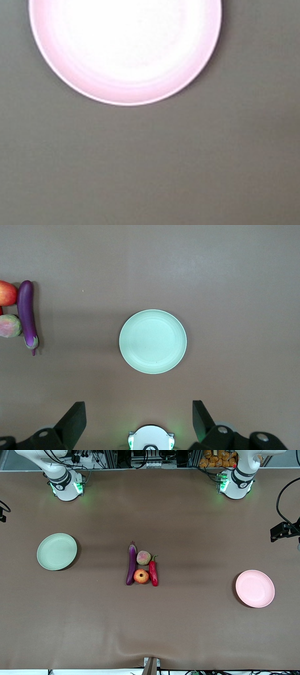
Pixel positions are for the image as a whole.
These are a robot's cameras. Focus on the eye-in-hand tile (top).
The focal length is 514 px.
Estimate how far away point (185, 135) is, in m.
0.580
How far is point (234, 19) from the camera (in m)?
0.552
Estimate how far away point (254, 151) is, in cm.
58.4
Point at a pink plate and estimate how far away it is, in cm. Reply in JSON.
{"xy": [126, 7], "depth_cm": 54.6}
